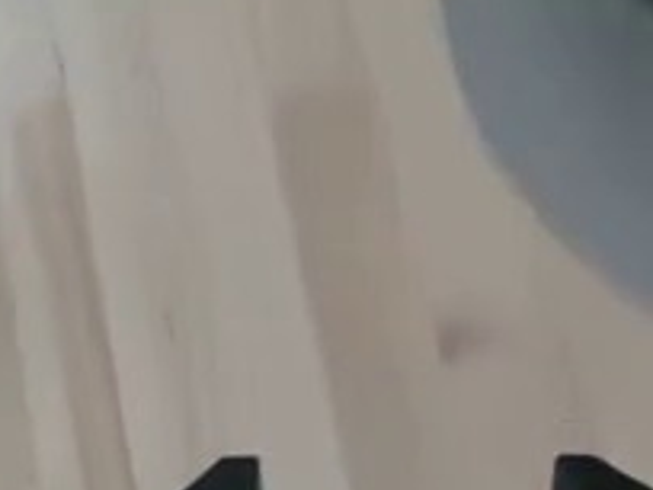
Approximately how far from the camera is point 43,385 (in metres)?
0.453

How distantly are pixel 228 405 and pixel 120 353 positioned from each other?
5.8 centimetres

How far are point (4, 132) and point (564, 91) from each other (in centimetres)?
26.0

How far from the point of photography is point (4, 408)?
45.7cm

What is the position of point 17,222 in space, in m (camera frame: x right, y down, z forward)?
(-0.143, -0.010, 0.477)

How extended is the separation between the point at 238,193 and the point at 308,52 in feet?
0.216

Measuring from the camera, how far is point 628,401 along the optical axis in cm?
36.3

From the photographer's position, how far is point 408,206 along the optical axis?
1.344 feet

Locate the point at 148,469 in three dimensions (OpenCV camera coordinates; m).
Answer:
(-0.074, 0.094, 0.424)

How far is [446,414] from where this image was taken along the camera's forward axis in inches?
15.15

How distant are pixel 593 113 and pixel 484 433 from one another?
126mm

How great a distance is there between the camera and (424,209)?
1.335 ft

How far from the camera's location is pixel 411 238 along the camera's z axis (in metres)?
0.406

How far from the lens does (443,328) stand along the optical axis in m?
0.393

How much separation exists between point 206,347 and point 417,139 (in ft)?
0.396

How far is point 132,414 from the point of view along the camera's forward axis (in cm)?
43.3

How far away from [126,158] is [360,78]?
111mm

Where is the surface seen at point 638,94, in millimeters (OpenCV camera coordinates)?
(115, -55, 387)
